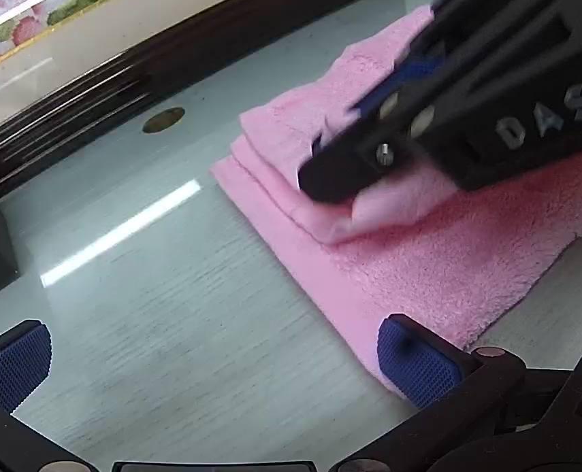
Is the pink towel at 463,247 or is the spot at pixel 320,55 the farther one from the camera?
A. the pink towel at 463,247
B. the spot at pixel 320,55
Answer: B. the spot at pixel 320,55
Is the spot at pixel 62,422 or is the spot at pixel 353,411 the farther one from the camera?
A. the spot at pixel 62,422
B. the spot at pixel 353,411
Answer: A. the spot at pixel 62,422
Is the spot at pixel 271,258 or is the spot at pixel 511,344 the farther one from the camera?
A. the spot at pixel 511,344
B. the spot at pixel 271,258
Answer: B. the spot at pixel 271,258
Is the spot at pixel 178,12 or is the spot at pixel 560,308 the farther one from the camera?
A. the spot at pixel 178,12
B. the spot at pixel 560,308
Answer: A. the spot at pixel 178,12
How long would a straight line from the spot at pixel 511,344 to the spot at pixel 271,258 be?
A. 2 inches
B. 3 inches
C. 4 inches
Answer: C. 4 inches
